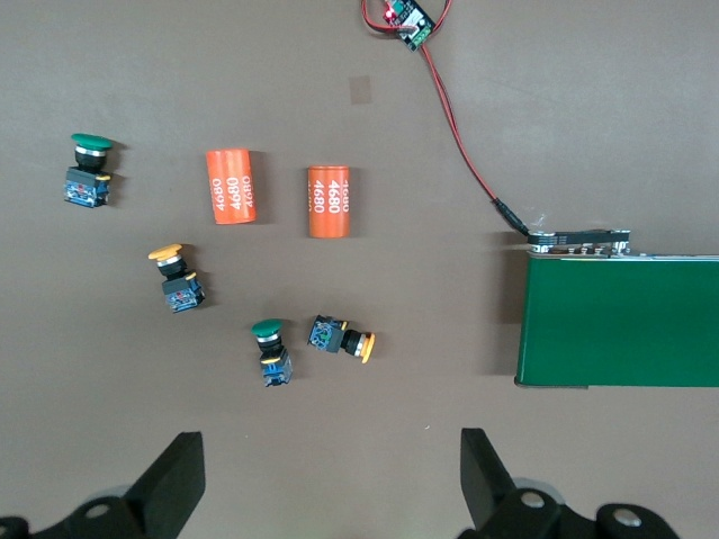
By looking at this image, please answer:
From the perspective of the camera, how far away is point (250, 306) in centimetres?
55.7

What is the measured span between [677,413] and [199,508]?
0.681 metres

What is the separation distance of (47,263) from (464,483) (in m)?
0.594

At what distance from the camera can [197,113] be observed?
503 mm

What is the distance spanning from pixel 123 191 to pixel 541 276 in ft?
1.627

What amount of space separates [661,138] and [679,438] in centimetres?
40.1

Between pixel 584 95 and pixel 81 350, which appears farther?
pixel 81 350

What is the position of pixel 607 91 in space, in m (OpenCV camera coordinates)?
(0.278, -0.200, 0.486)

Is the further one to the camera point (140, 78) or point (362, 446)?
point (362, 446)

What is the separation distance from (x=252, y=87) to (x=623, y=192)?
44.9 cm

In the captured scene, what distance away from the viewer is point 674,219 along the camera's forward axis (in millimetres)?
517

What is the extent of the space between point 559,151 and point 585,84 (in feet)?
0.246

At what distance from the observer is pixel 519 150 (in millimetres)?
503

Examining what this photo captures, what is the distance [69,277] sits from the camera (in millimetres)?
551

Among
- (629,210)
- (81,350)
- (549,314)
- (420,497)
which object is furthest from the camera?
(420,497)

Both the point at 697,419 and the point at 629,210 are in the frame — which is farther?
the point at 697,419

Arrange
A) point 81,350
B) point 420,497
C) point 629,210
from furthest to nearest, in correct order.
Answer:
point 420,497, point 81,350, point 629,210

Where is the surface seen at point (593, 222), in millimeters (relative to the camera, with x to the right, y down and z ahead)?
(281, -57, 520)

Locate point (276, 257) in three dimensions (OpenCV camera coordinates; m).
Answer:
(-0.103, -0.015, 0.542)

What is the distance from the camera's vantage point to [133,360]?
1.888 ft

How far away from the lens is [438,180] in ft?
1.686

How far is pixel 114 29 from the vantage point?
0.482m

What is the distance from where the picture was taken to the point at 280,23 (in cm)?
47.7
